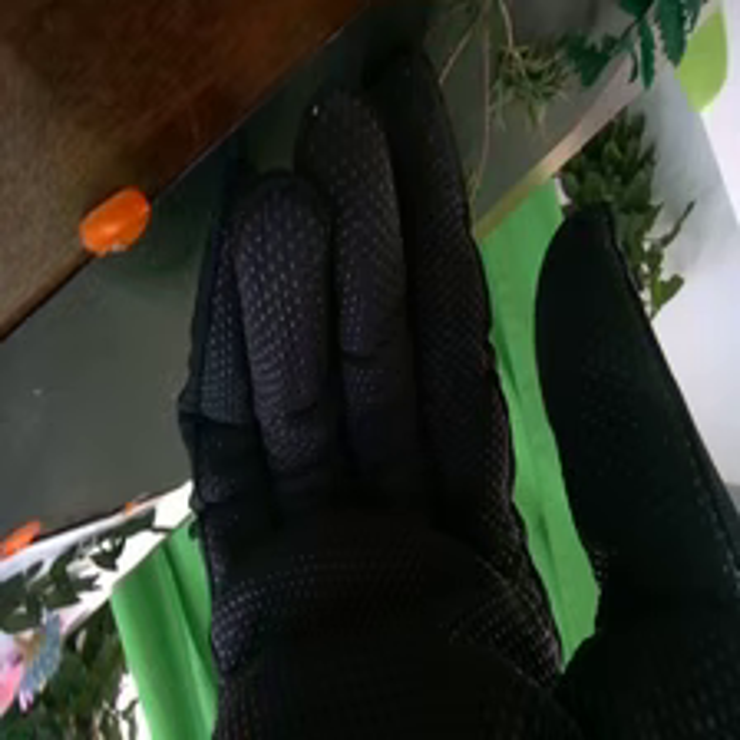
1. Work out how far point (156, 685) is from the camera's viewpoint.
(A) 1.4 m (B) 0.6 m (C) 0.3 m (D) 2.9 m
A
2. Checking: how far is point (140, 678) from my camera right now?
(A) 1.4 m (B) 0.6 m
A
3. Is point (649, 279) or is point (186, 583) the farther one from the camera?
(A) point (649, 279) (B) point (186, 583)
A
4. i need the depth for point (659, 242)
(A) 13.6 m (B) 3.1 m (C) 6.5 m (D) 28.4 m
B
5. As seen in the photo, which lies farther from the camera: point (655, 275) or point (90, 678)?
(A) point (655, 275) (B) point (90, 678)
A
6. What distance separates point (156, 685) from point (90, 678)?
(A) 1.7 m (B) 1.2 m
A
